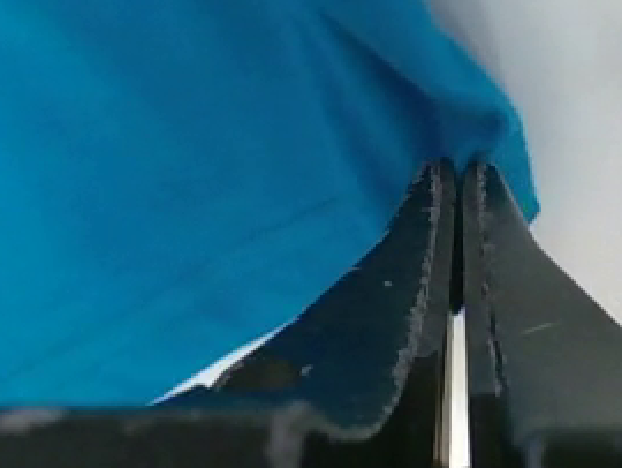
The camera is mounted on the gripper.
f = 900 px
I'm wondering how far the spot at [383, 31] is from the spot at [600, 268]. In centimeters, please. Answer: Straight line: 6.5 centimeters.
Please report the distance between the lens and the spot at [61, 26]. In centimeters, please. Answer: I'd say 17.5 centimeters.
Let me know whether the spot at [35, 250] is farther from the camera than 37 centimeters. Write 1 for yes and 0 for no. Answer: 0
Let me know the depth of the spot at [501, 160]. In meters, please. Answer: Its depth is about 0.170 meters.
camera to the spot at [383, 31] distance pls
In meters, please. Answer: Its depth is about 0.158 meters.
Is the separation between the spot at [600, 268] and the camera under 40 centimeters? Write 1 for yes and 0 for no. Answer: 1
